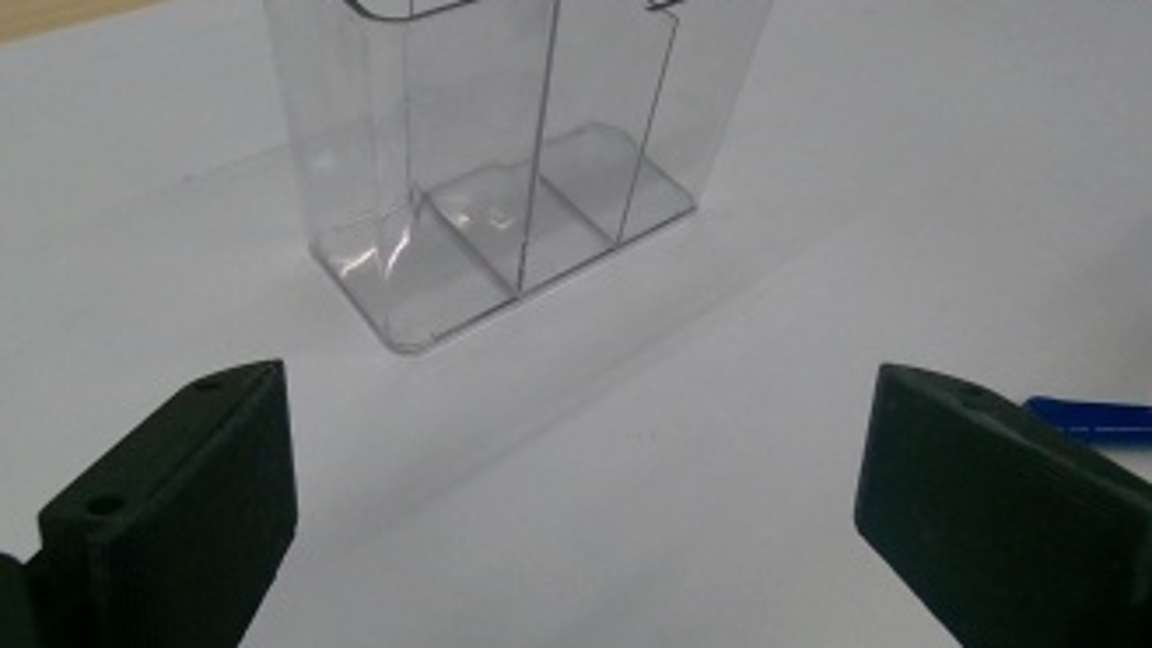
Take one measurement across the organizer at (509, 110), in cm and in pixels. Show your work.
True size ≈ 13.1 cm
Opposite edges: (295, 166), (709, 166)
Apparent size = 709 - 295 = 414 px
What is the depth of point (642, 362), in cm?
22.9
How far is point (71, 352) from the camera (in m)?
0.214
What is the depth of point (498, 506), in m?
0.198
